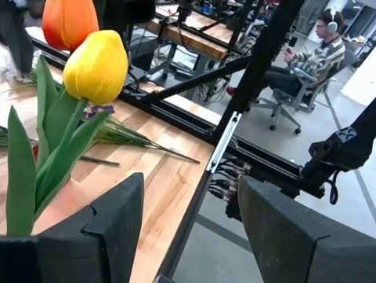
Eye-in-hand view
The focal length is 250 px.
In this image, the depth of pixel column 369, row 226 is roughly 2.230m.
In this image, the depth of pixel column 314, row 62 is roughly 2.629m.
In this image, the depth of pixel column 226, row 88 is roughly 3.264m.
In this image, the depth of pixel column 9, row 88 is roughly 0.558m.
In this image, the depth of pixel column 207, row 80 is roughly 0.589m.
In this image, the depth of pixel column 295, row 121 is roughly 3.552m.
